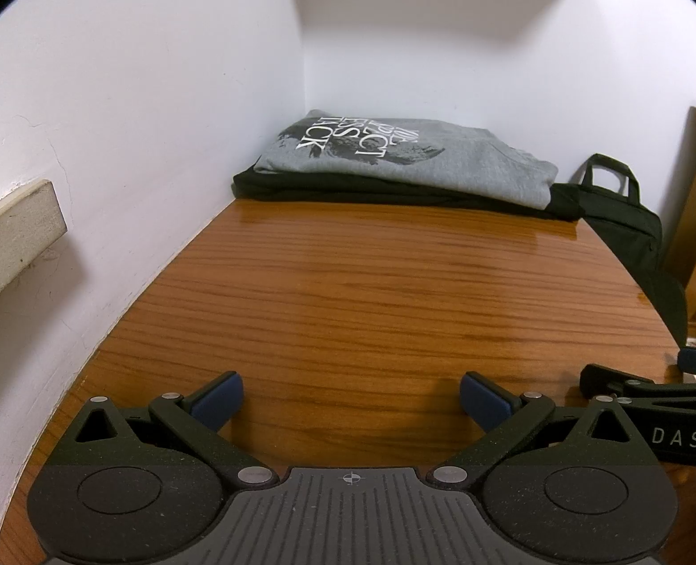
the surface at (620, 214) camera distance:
476 millimetres.
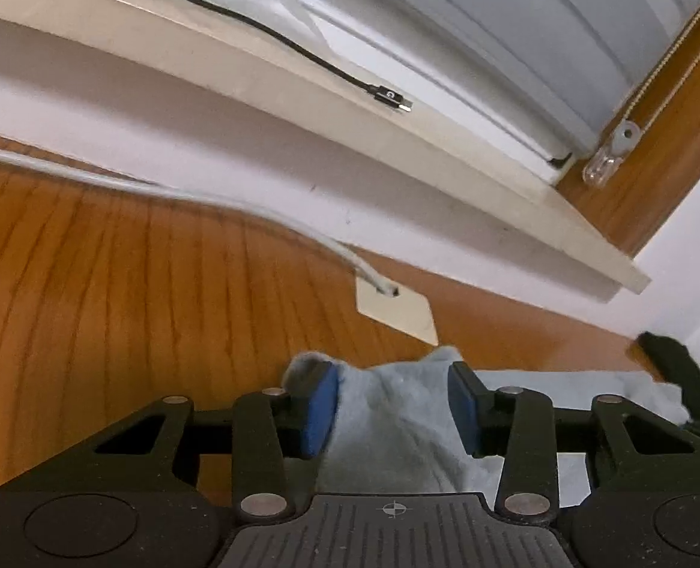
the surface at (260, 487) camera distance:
67 millimetres.
